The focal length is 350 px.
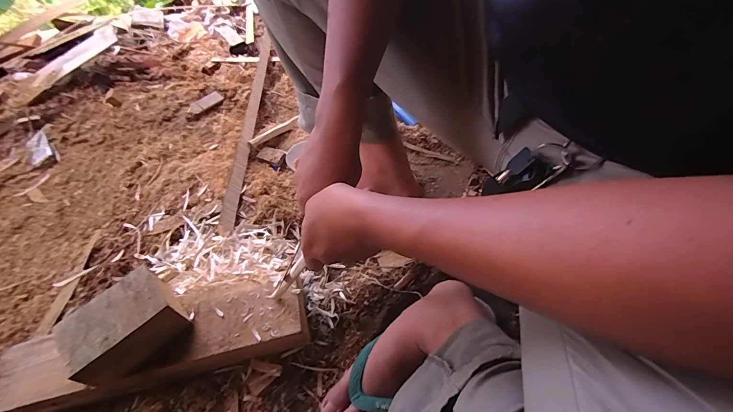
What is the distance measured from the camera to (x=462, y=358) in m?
0.31

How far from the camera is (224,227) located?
57.4cm

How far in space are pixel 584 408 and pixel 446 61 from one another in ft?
1.08

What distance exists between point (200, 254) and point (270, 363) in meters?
0.20

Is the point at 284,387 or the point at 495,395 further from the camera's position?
the point at 284,387

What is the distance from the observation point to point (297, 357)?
487mm

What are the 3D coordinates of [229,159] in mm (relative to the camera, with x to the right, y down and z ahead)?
(-269, -91, 684)

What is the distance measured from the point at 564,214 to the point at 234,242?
0.51 metres

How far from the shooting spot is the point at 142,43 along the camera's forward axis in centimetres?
103.3

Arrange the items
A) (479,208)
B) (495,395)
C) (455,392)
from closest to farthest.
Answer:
(479,208) < (495,395) < (455,392)

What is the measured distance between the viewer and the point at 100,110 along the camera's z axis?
2.697ft

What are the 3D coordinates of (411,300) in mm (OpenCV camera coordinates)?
(66, 138, 512)

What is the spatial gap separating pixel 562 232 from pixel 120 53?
1.16m

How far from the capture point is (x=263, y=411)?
1.479ft

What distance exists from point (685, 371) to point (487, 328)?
208mm

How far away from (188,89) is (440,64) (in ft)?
2.21

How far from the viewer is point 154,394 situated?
0.47 m

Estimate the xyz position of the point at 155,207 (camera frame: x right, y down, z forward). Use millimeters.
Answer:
(-388, 3, 643)

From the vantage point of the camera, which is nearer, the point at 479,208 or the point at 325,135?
the point at 479,208

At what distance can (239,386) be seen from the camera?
47.0cm

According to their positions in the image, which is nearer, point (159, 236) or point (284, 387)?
point (284, 387)

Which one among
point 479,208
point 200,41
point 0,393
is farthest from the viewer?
point 200,41

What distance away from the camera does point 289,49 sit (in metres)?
0.45
